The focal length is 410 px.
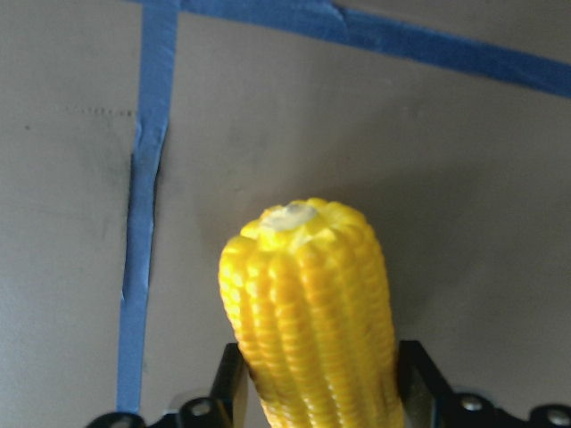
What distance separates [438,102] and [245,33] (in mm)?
65

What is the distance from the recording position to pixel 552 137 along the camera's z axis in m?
0.141

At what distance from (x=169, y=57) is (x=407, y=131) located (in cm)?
7.9

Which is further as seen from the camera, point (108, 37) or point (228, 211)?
point (228, 211)

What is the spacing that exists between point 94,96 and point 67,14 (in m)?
0.024

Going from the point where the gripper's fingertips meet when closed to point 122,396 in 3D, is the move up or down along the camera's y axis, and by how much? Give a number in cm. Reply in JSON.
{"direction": "down", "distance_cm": 2.3}

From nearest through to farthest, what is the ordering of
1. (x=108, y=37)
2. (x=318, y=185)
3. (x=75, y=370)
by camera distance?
(x=108, y=37)
(x=318, y=185)
(x=75, y=370)

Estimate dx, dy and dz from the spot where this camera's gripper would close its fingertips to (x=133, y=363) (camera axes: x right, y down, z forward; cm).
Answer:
(-7.8, 0.5, 1.5)

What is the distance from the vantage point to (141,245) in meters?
0.151

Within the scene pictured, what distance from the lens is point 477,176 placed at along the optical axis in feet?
0.478

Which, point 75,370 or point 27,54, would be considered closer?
point 27,54

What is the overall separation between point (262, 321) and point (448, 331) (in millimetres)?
98

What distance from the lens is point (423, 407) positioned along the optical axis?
0.113 meters

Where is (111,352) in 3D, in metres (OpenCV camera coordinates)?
(-0.074, 0.058, 0.172)

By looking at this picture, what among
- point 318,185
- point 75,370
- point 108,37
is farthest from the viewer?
point 75,370

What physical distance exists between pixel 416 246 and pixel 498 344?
0.066 meters

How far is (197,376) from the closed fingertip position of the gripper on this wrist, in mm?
57

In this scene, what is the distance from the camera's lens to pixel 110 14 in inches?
4.69

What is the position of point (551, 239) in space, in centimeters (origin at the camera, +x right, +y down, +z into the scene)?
(10.1, 1.0, 15.8)

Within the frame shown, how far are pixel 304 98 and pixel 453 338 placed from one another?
120mm

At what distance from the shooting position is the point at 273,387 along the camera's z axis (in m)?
0.126

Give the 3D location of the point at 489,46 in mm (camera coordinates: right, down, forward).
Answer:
(62, -52, 127)

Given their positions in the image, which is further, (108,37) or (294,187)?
(294,187)

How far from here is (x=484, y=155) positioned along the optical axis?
143 millimetres

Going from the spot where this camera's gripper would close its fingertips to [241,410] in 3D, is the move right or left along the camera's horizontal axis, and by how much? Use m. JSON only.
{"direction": "left", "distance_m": 0.024}

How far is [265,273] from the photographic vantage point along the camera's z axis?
0.112 meters

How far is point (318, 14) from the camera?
0.399ft
